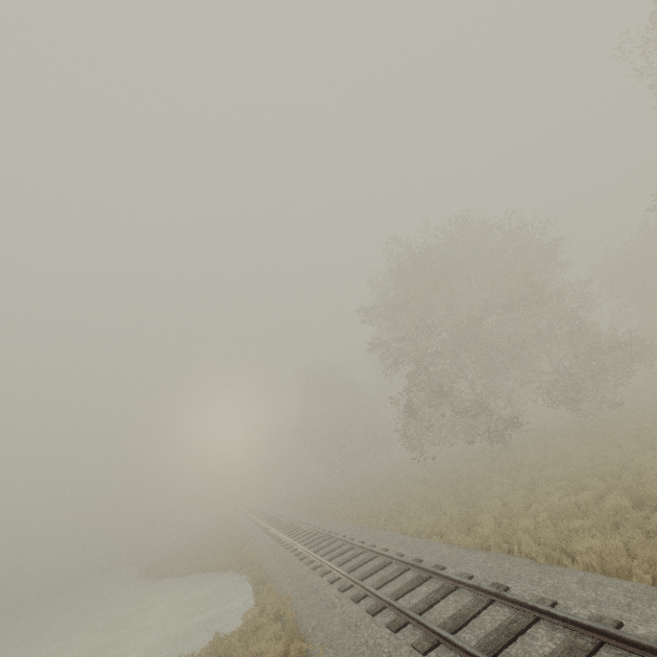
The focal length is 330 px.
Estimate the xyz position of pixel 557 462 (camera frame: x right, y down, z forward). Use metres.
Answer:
(10.90, 6.40, 15.88)

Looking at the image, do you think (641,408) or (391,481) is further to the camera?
(391,481)

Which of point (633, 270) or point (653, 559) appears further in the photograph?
point (633, 270)

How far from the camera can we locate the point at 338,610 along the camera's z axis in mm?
9884

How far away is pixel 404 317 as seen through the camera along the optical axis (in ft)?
77.6

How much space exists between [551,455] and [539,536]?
8687mm

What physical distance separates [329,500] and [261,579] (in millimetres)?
19067

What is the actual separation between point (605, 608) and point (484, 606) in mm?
2236

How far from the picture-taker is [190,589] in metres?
22.8

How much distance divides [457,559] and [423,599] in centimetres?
243

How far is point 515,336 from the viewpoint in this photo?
22.8m

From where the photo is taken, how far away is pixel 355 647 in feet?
26.1

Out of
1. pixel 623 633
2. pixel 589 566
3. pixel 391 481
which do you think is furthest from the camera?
pixel 391 481

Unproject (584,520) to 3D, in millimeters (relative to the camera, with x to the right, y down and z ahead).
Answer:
(7638, 5752, 9956)

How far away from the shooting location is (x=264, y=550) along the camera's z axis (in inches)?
874

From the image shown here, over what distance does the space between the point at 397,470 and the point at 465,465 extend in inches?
452

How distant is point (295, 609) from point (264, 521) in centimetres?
2545

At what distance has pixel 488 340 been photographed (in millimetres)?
20908

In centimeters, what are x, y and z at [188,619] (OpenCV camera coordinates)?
(-715, 1488, 1711)

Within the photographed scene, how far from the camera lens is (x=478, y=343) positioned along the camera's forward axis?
22.1m

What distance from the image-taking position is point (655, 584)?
6.68 metres

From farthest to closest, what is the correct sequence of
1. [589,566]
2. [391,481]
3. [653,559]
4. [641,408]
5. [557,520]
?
1. [391,481]
2. [641,408]
3. [557,520]
4. [589,566]
5. [653,559]
